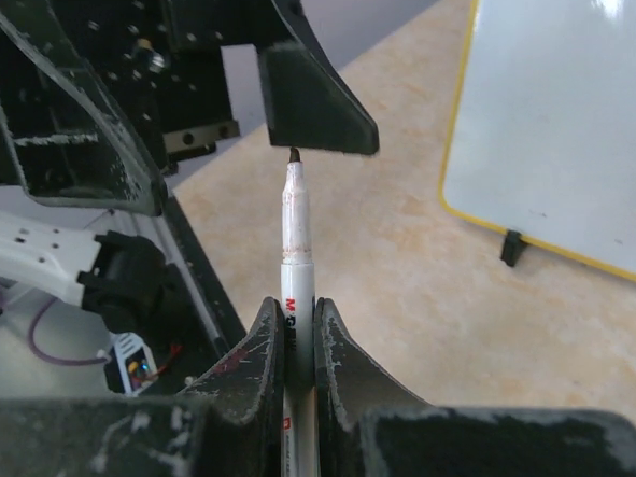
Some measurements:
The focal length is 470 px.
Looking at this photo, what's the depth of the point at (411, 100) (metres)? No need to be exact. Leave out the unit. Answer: 0.66
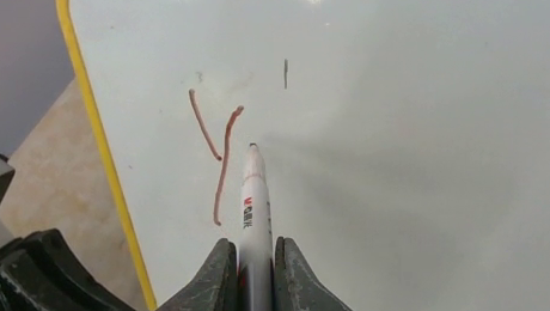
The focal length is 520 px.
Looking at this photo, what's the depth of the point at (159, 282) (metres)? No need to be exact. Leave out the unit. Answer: 0.27
